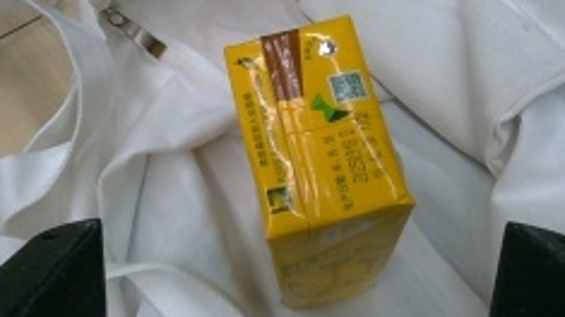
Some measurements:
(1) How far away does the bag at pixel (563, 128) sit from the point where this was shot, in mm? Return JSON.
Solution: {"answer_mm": 212}
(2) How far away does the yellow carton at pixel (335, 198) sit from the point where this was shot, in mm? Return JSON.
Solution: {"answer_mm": 138}
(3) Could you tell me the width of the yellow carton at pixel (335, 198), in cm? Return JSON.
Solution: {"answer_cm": 3.7}
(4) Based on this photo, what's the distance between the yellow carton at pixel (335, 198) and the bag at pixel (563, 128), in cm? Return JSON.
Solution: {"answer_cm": 13.3}
